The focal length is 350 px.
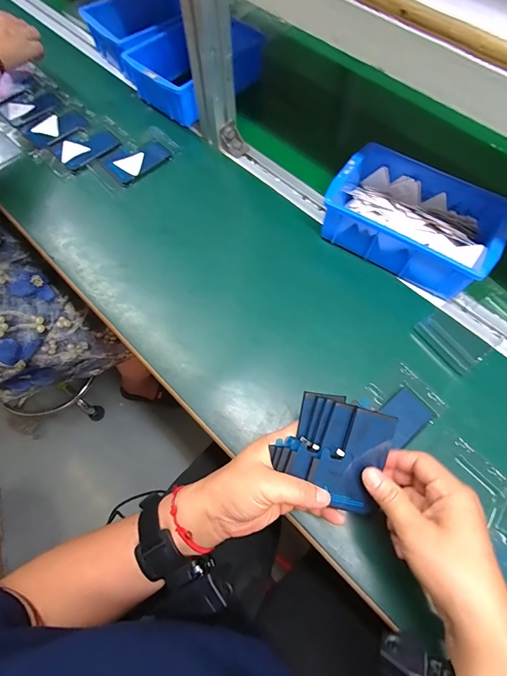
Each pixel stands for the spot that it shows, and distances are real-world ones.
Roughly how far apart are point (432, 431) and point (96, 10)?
79.9 centimetres

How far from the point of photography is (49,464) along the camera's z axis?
1028 millimetres

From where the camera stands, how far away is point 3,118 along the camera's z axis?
1.741ft

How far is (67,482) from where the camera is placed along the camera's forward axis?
1.023 meters

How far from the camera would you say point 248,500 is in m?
0.278

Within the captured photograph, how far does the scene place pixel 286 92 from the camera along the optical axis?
661 mm

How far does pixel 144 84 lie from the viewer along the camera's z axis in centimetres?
54.2

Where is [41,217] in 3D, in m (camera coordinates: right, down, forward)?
(-0.306, -0.175, 0.500)

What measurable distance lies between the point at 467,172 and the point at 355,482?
0.656 m

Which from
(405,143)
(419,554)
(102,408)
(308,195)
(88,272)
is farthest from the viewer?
(102,408)

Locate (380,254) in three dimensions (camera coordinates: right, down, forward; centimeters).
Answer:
(15.6, -10.2, 42.3)

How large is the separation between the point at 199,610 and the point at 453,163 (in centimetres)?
80.6

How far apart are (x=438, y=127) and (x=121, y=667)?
84.6cm

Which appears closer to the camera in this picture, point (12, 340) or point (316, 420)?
point (316, 420)

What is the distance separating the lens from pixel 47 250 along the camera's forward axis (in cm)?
46.9

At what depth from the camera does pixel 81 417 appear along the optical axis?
1070 millimetres

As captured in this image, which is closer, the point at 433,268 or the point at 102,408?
the point at 433,268

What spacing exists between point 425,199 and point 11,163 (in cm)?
62.2

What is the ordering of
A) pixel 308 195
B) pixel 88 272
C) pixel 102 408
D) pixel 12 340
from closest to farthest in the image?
1. pixel 88 272
2. pixel 308 195
3. pixel 12 340
4. pixel 102 408

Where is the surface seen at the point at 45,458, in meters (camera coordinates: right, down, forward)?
(-0.619, 0.360, 1.030)

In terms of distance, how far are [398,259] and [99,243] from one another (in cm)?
38.4

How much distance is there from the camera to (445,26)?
0.896 ft
